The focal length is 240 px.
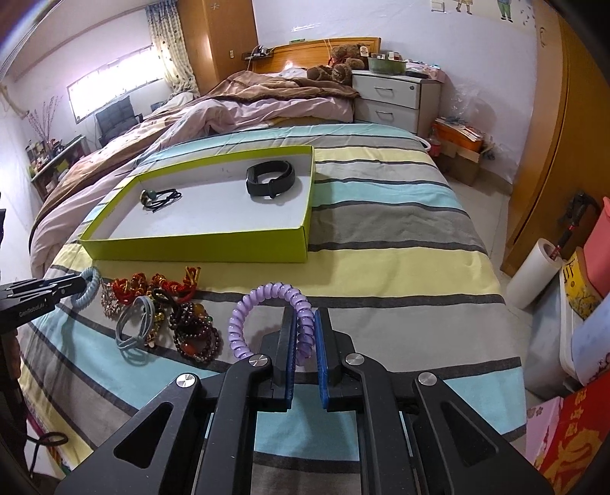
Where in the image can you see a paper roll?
(534,274)

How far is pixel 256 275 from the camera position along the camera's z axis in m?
0.173

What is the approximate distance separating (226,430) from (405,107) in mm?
1299

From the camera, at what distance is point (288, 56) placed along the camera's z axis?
1.549m

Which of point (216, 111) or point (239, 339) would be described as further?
point (216, 111)

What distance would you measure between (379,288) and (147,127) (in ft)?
5.433

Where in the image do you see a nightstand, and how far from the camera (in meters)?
[393, 99], 0.936 meters

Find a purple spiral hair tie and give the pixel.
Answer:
(244, 316)

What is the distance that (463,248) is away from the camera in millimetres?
167

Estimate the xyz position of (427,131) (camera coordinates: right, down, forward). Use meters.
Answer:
(0.705, -0.704, 1.063)

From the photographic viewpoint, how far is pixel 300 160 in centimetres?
26.2

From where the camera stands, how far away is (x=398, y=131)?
358 millimetres

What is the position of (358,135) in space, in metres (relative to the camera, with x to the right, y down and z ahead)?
(0.093, -0.201, 0.348)

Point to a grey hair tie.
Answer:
[133, 320]

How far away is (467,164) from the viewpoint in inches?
41.11

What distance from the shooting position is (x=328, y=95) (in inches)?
40.12

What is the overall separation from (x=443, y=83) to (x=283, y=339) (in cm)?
164.0

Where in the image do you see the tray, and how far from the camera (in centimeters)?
(198,249), 17.3 centimeters

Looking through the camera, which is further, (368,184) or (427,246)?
(368,184)

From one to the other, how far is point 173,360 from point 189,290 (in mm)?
55

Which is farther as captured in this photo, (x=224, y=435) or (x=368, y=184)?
(x=368, y=184)

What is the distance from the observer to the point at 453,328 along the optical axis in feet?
0.410
